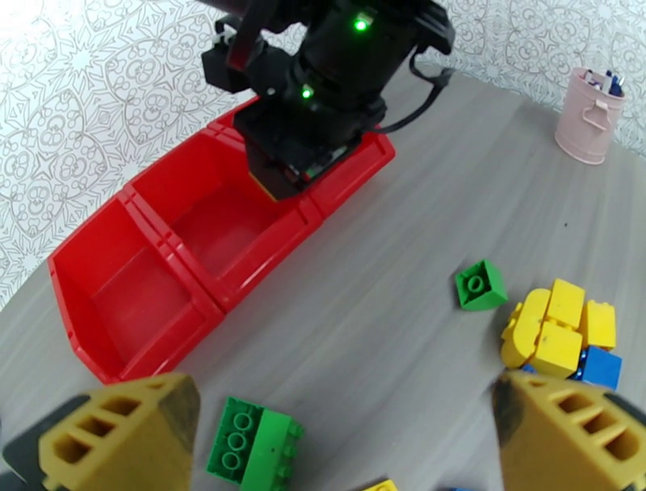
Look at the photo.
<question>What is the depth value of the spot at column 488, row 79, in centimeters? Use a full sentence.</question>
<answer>The z-distance from the camera to the spot at column 488, row 79 is 59.1 centimeters.</answer>
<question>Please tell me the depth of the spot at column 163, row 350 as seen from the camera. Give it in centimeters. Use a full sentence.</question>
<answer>Relative to the camera, the spot at column 163, row 350 sits at a depth of 22.5 centimeters.</answer>
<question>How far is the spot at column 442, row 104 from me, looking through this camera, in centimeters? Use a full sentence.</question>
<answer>In camera coordinates, the spot at column 442, row 104 has a depth of 48.2 centimeters.</answer>
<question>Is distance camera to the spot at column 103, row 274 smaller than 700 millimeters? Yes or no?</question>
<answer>Yes.</answer>
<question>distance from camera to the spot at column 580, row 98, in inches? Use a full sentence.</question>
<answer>From where the picture was taken, the spot at column 580, row 98 is about 12.6 inches away.</answer>
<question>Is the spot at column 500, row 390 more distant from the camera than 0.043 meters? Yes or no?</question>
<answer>Yes.</answer>
